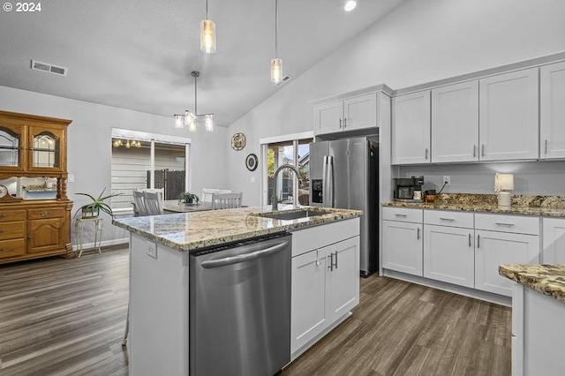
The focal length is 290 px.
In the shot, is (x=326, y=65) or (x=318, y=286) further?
(x=326, y=65)

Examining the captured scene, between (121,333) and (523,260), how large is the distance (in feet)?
11.2

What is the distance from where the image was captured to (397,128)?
3582 mm

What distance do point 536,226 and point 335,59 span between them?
11.4ft

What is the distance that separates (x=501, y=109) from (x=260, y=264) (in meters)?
2.97

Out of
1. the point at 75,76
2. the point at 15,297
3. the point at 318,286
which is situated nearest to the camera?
the point at 318,286

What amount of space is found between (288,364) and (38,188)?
4348mm

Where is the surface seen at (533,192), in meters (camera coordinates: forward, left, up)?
(3.00, -2.64, -0.05)

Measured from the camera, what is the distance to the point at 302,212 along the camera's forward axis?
2564 mm

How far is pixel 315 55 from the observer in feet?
15.2

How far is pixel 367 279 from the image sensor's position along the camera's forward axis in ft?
11.2

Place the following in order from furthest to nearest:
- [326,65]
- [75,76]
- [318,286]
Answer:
[326,65] > [75,76] > [318,286]

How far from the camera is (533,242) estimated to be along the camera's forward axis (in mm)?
2482

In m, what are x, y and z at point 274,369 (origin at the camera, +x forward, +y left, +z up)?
(1.64, 0.05, -1.04)

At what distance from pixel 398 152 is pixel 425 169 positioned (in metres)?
0.46

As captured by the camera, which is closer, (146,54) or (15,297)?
(15,297)

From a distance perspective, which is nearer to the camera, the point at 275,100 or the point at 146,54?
the point at 146,54

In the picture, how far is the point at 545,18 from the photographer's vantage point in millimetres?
2969

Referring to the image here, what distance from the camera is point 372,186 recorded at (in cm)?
353

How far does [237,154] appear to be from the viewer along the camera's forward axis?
6.36 meters

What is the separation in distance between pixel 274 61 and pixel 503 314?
2.94 meters

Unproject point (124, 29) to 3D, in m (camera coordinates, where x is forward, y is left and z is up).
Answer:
(3.30, 1.82, 1.83)

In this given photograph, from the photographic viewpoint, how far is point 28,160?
3.91 meters
